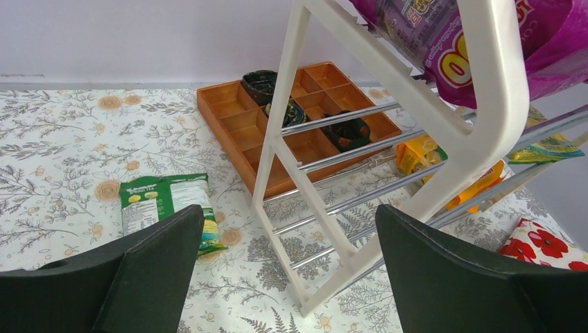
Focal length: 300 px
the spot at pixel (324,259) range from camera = 19 in.
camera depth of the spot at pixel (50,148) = 19 in.
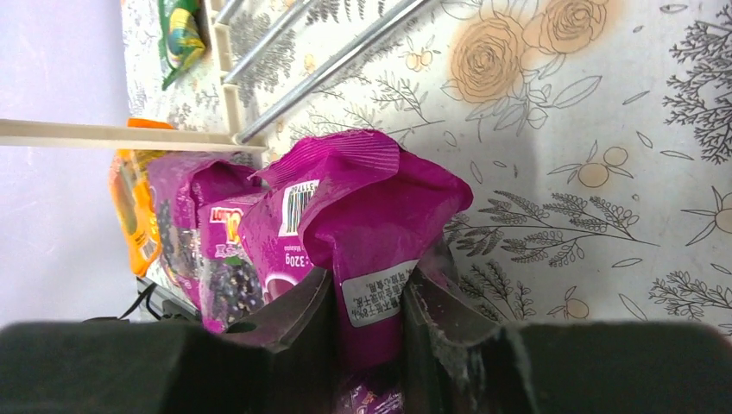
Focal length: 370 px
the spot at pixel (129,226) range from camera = 19 in.
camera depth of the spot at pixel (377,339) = 4 in.
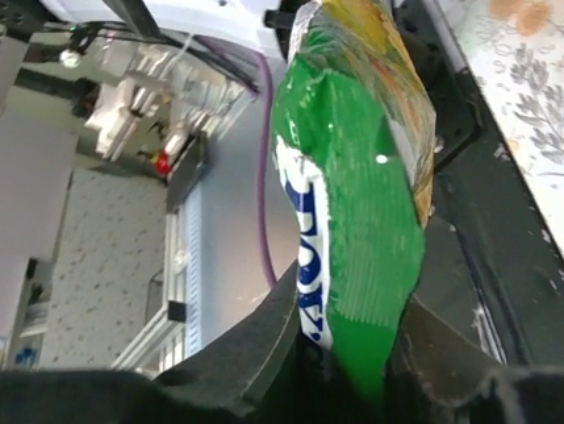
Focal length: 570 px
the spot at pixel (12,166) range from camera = 99 in.
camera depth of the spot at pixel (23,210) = 96 in.
